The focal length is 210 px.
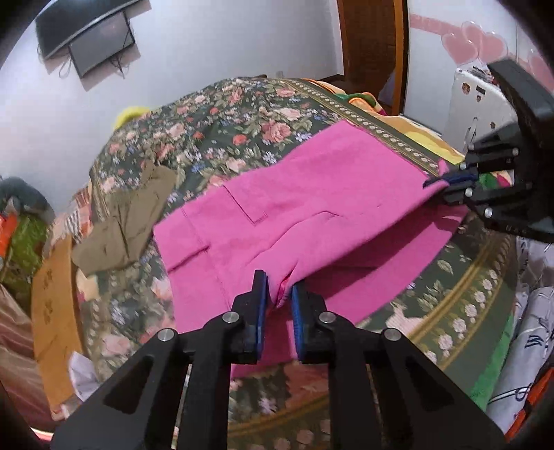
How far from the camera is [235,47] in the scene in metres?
1.175

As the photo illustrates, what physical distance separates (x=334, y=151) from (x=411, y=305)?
0.720 feet

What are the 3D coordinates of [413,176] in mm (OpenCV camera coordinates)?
(175, -60, 230)

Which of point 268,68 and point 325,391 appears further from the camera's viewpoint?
point 268,68

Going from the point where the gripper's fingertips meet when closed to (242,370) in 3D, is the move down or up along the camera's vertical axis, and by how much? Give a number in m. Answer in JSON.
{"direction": "down", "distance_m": 0.072}

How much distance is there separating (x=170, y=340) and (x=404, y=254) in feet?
0.576

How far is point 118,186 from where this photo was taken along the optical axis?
45.8 centimetres

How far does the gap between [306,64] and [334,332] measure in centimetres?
226.3

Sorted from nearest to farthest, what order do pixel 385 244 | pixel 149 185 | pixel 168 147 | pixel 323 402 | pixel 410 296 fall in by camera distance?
pixel 323 402, pixel 410 296, pixel 385 244, pixel 149 185, pixel 168 147

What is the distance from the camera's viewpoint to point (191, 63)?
106.9 cm

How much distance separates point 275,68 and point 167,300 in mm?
1934

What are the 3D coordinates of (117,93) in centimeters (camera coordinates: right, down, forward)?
(-101.5, -81.7, 86.2)

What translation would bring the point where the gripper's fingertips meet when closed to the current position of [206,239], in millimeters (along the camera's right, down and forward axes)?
(-65, -19, 56)

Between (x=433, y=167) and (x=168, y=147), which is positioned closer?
(x=433, y=167)

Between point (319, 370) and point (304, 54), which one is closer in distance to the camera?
point (319, 370)

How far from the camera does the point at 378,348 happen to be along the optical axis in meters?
0.062

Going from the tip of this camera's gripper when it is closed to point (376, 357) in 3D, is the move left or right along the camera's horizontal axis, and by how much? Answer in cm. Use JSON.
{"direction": "right", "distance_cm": 3.7}

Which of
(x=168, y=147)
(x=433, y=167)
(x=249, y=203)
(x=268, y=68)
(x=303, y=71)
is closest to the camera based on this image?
(x=249, y=203)

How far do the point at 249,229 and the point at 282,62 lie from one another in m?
1.939

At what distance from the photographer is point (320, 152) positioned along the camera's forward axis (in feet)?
0.917

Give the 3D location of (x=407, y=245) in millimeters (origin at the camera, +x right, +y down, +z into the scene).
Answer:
(114, 21, 162)

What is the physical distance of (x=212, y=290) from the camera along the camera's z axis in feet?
0.501

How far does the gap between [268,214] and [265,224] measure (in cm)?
1.4

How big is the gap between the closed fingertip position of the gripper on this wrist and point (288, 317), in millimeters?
30

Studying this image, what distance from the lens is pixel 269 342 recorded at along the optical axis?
0.408ft

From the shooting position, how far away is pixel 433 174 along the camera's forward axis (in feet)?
0.838

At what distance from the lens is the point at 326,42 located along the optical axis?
5.196 feet
